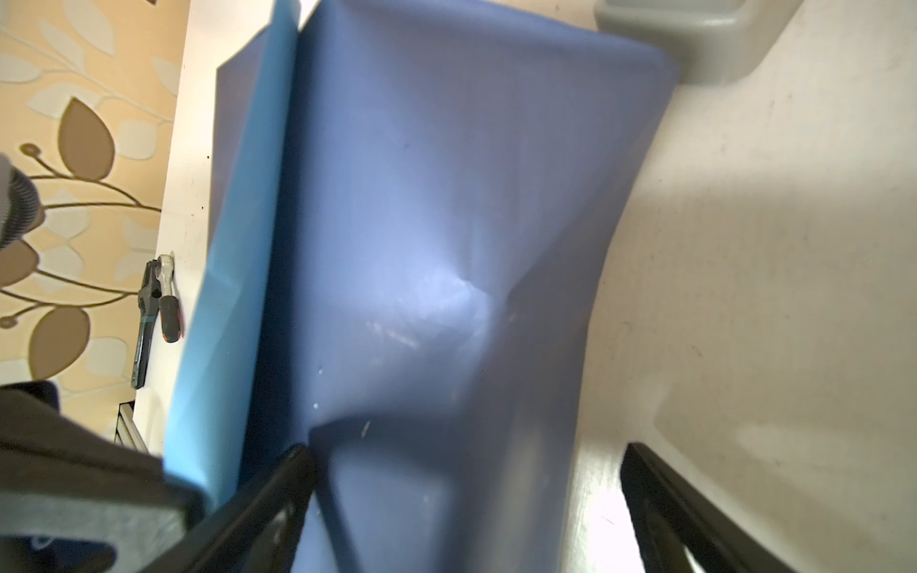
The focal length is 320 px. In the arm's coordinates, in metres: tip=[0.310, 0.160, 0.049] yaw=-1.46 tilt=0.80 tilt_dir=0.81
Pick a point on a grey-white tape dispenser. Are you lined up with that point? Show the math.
Grey-white tape dispenser: at (669, 29)
Where the gripper would land, going straight down: (528, 422)
Error right in the image: about 0.057 m
Error up in the image: about 0.118 m
Image right, in the arm's axes = (cos(yaw), sin(yaw)) = (cos(-1.46), sin(-1.46)) = (0.111, -0.994)
Image up, in the arm's axes = (-sin(yaw), cos(yaw)) = (0.994, 0.111)
Move = error right * image right + error up * image up = 0.057 * (0.111, -0.994) + 0.118 * (0.994, 0.111) = (0.124, -0.044) m
New position = tip + move = (0.310, 0.160) + (0.124, -0.044) = (0.434, 0.116) m
Distance to move = sqrt(0.124^2 + (-0.044)^2) = 0.132 m
Lined up (within 0.02 m)? 0.132 >= 0.02, so no
